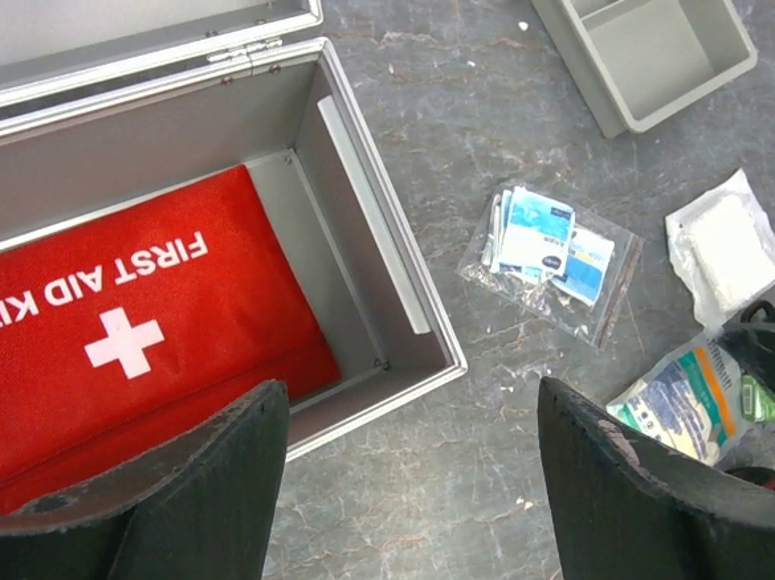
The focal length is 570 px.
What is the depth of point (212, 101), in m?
0.252
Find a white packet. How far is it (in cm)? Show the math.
Location: (730, 261)
Endpoints: (694, 200), (751, 301)
Apparent size = √((751 − 694)² + (301 − 200)²) = 116 px
Physical size ≈ 8.9 cm
Depth = focal length × physical size / apparent size = 570 × 8.9 / 116 = 43.7 cm
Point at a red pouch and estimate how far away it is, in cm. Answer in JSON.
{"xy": [80, 343], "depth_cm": 28.9}
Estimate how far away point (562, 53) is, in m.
0.420
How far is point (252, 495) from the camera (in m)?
0.114
